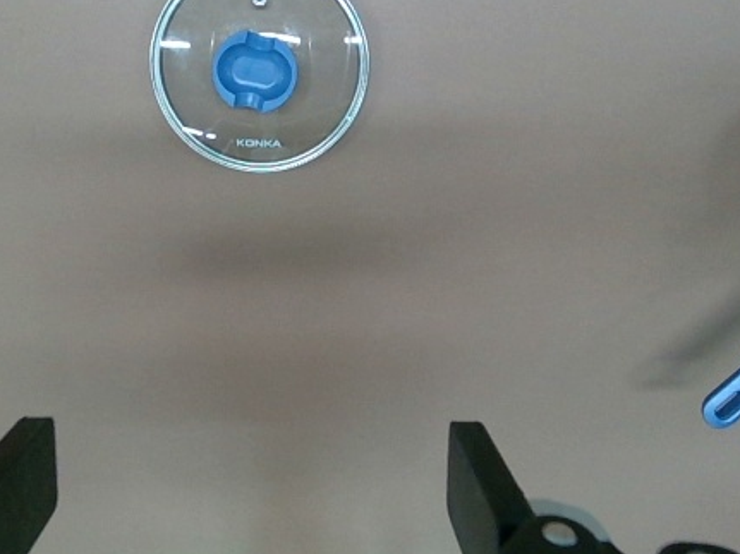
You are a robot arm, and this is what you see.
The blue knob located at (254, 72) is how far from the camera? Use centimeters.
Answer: Around 48 cm
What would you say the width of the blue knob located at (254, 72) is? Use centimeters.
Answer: Around 6 cm
